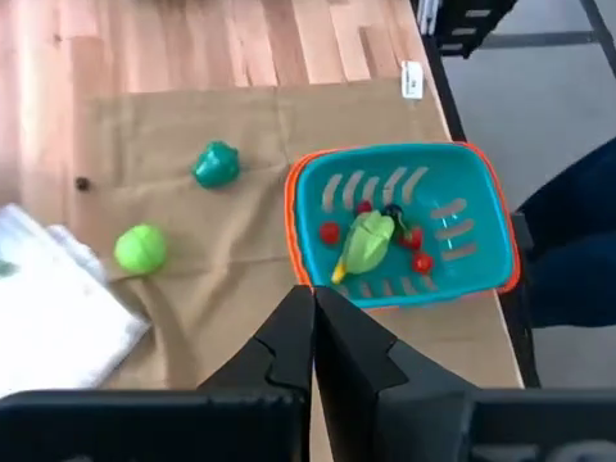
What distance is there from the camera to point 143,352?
16.25 inches

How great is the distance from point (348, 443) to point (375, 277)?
1.425 ft

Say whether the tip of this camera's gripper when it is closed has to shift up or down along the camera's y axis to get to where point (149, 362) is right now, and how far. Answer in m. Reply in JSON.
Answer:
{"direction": "down", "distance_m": 0.114}

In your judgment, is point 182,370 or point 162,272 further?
point 162,272

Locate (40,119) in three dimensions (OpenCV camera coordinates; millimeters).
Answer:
(-316, -131, 469)

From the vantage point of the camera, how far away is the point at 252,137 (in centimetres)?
51.9

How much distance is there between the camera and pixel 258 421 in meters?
0.034

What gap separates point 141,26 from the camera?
53.2 cm

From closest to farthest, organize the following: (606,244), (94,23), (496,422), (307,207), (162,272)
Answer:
1. (496,422)
2. (307,207)
3. (162,272)
4. (94,23)
5. (606,244)

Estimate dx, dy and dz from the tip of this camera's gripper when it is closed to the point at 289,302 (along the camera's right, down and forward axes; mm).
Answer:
(-7, -4, -17)

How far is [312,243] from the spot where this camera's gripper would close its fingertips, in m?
0.294

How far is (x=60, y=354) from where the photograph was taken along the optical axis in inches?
15.20

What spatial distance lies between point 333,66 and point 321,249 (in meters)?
0.263

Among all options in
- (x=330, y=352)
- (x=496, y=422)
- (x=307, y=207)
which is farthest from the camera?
(x=307, y=207)

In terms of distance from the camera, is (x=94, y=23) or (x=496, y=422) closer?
(x=496, y=422)

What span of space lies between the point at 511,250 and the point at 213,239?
0.320 meters

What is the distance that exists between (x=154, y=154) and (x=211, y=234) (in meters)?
0.120

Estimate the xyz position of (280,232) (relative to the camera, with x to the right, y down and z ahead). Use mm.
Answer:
(-34, 2, 491)

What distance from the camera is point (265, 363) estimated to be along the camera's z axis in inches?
2.53

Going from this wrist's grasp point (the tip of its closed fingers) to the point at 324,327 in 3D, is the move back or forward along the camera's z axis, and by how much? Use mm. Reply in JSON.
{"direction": "back", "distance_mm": 23}

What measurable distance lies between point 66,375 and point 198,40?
434 mm

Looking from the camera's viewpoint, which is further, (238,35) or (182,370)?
(238,35)

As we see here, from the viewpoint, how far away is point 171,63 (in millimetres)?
527

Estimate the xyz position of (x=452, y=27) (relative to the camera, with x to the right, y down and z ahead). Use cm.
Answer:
(26.2, -37.1, 77.5)

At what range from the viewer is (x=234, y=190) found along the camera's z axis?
493 mm

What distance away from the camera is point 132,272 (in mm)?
426

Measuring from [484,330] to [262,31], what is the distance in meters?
0.485
